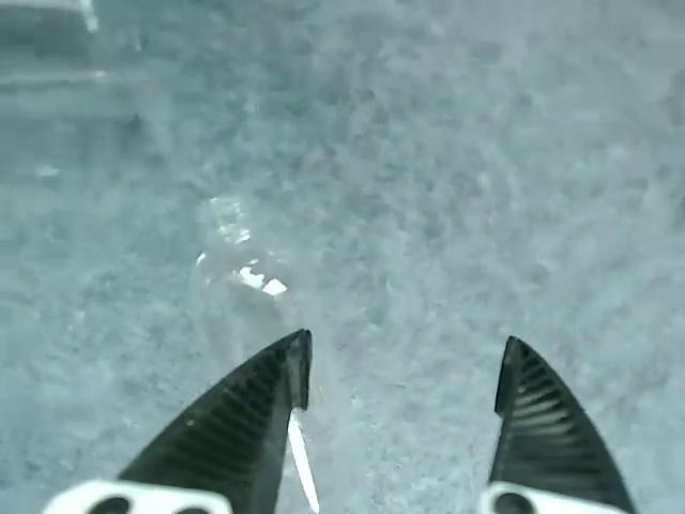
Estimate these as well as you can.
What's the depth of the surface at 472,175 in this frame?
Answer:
183 millimetres
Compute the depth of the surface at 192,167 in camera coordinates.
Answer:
169 millimetres
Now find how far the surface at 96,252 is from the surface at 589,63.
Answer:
192 millimetres
